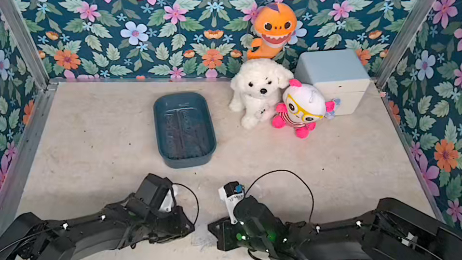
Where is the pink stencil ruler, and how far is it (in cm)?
(179, 126), 109.4 cm
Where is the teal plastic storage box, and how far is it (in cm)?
(184, 123), 111.9 cm
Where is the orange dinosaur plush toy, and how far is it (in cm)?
(275, 24), 98.3 cm
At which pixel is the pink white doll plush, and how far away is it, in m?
(303, 105), 0.965 m
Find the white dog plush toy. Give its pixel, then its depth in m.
(257, 84), 0.981 m
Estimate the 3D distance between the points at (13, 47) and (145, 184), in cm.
67.8
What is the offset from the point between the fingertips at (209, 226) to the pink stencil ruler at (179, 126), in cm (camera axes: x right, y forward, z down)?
-8.5, 20.6, -24.2
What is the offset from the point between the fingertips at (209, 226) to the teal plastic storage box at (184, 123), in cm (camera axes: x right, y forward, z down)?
-6.9, 23.1, -25.2
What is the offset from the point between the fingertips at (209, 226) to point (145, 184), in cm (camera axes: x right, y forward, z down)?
-14.0, -15.8, -13.8
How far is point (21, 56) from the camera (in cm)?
114.6
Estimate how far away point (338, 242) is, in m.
0.556
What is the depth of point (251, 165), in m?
1.021
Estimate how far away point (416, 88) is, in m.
1.080
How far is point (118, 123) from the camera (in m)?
1.121
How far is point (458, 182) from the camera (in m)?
0.917
